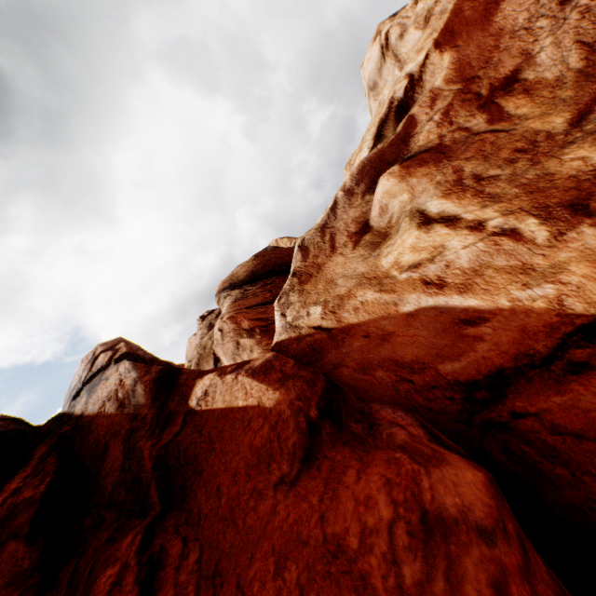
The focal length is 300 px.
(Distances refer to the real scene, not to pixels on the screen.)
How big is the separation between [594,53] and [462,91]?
7.65ft

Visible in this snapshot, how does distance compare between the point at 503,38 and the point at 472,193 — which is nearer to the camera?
the point at 472,193

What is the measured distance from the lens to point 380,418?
3678 mm

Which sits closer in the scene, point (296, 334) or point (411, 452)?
point (411, 452)

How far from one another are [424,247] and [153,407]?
5.88 m

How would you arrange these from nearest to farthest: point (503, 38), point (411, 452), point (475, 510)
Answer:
1. point (475, 510)
2. point (411, 452)
3. point (503, 38)

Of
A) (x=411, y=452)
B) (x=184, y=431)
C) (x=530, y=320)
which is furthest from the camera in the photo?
(x=530, y=320)

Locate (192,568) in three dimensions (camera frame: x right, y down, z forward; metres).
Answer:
(-0.93, 2.38, 2.62)

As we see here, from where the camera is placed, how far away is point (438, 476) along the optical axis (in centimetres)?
249

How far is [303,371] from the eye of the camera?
13.4ft

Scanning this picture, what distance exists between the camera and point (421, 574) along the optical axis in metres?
2.03

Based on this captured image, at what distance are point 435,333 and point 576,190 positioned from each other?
3.45 m

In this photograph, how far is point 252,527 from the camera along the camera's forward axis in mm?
2643

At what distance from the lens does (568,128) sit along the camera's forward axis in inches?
229

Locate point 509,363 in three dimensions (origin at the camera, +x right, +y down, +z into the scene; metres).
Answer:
(3.35, 1.04, 4.72)

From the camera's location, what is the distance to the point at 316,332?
6.91 meters

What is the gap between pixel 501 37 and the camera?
22.2ft

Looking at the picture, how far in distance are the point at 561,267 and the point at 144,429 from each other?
22.4 ft

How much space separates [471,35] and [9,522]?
1190 centimetres

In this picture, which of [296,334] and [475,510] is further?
[296,334]

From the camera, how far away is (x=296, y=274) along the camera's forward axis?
8.35 metres

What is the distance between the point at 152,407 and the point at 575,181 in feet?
26.8

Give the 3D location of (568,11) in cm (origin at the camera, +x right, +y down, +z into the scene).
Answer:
(563, -596, 621)
